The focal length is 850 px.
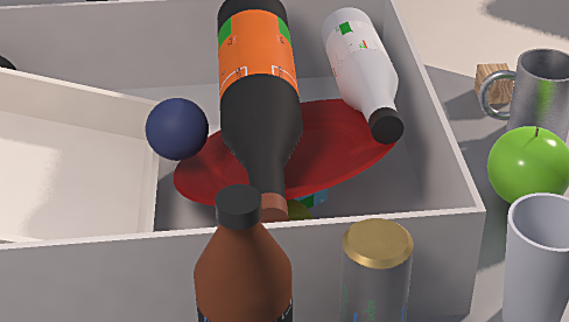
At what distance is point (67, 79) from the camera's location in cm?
101.8

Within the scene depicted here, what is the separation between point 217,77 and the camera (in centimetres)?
103.5

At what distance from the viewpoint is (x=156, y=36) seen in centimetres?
99.3

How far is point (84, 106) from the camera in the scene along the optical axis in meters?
0.869

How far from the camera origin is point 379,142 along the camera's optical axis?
0.774 m

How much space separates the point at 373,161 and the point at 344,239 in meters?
0.136

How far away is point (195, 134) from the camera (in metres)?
0.795

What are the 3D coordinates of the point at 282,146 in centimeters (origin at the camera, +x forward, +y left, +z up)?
(74.1, 0.1, 1.3)

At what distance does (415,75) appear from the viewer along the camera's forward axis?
860 mm

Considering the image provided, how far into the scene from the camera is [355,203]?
86.1 cm

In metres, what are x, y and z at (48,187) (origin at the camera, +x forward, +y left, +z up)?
(0.817, 0.225, -0.025)

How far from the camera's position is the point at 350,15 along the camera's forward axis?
0.927m

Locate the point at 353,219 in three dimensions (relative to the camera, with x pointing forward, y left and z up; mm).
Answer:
(668, -55, -46)
